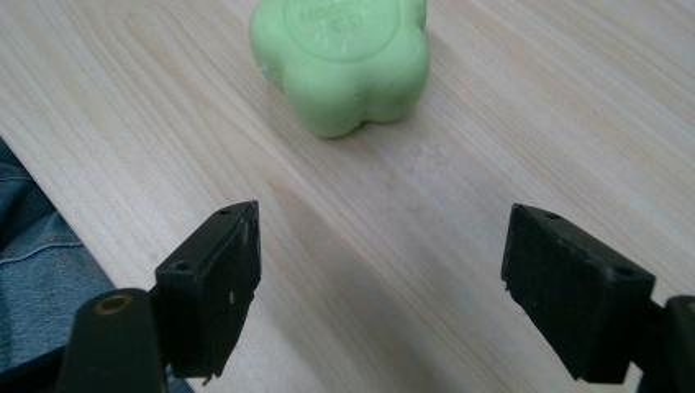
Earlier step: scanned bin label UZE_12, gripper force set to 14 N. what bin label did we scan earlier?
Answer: The scanned bin label was UZE_12.
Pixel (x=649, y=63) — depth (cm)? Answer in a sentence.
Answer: The camera is 15.4 cm from pixel (x=649, y=63).
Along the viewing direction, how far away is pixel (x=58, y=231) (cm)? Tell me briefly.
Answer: Around 23.3 cm.
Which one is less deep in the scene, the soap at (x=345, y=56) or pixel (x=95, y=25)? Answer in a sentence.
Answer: I'd say the soap at (x=345, y=56).
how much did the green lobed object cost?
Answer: Can't tell from the photo
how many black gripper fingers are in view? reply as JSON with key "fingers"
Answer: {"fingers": 2}
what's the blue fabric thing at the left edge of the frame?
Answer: Denim clothing, looks like jeans
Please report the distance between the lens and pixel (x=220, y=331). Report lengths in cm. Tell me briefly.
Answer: Somewhere near 7.0 cm.
